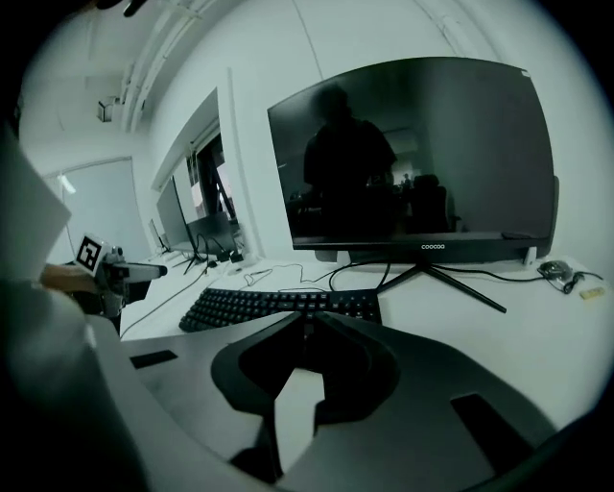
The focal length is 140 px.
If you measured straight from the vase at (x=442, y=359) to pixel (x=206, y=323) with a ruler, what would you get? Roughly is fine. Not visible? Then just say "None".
None

I want the one farther from the camera, pixel (x=406, y=131) or pixel (x=200, y=169).
Pixel (x=200, y=169) is deeper.

Has the keyboard at (x=279, y=307) got more than 20 cm of space between it and the camera? Not visible? Then just say "None".
yes

